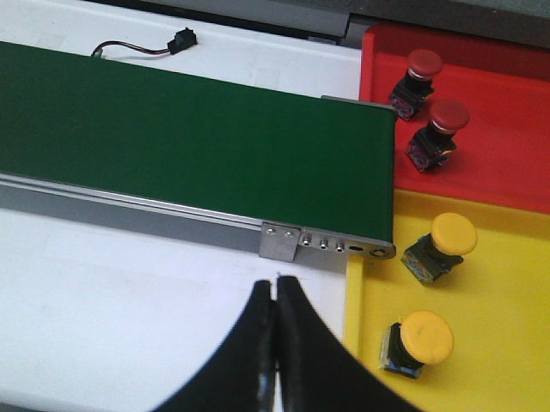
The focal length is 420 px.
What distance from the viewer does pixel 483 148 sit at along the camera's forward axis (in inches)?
19.50

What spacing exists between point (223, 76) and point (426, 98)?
24.3 cm

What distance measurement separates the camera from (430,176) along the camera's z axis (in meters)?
0.468

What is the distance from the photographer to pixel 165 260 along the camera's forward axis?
403 millimetres

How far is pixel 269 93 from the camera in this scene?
0.424m

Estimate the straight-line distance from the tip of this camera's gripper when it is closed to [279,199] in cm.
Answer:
24.9

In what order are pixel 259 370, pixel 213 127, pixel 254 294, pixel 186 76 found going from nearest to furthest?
pixel 259 370, pixel 254 294, pixel 213 127, pixel 186 76

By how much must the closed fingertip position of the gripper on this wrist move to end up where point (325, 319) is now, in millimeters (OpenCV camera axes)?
(45, 80, 268)

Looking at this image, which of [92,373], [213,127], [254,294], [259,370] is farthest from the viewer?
[213,127]

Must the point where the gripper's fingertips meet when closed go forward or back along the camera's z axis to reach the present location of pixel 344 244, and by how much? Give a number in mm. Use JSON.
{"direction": "forward", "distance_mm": 239}

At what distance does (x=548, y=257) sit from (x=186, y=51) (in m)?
0.475

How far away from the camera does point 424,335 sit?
0.998 ft

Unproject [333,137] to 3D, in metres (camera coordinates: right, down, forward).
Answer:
(0.058, -0.055, 0.402)

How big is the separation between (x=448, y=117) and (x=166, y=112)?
272 millimetres

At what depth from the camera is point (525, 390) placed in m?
0.360

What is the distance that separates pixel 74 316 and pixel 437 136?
15.03 inches

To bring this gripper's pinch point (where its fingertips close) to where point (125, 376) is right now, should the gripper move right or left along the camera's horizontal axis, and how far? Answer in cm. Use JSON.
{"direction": "left", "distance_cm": 12.3}

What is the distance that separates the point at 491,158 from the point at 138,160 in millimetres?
386

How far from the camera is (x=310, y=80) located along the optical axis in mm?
537

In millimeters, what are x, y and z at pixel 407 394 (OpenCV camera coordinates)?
(112, 164, 354)

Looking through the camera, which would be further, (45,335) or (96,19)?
(96,19)

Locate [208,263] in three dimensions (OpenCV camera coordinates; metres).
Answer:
(-0.061, 0.065, 0.404)

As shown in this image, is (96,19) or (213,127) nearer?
(213,127)

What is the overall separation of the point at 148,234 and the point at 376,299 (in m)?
0.227

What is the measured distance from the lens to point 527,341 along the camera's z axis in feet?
1.255

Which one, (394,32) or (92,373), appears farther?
(394,32)

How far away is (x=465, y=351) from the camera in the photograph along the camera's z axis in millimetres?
375
